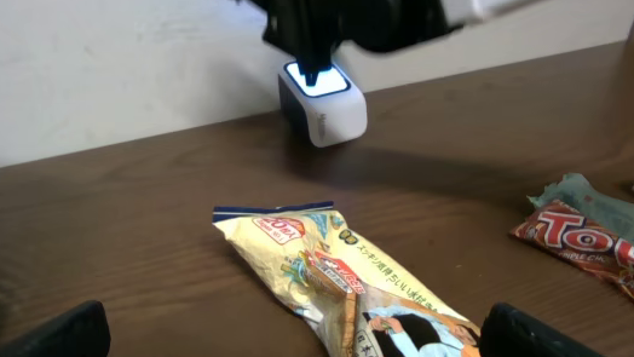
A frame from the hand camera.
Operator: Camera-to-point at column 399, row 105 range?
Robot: 63.8 centimetres
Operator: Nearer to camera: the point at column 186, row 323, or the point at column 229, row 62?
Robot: the point at column 186, row 323
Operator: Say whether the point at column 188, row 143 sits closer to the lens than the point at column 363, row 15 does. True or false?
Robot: false
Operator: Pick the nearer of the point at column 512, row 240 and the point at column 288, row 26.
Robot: the point at column 288, row 26
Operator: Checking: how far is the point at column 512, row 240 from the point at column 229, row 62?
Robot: 43.2 centimetres
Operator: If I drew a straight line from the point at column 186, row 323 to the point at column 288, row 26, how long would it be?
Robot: 23.5 centimetres
